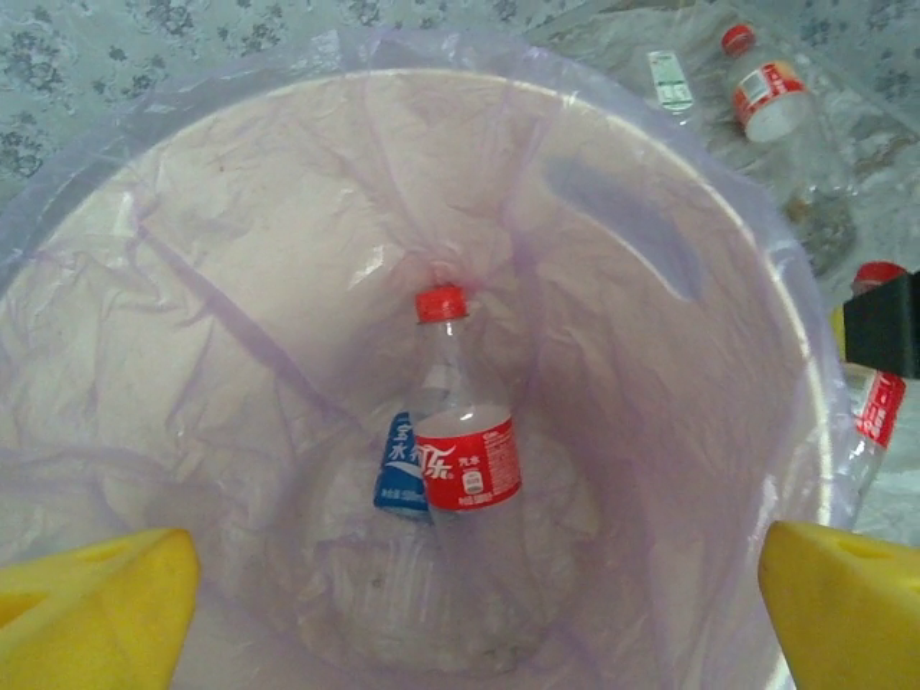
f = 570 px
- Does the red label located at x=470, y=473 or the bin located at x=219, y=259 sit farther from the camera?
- the red label
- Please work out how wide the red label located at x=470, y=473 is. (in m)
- 0.058 metres
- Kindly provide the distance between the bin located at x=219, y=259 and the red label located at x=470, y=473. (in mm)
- 176 millimetres
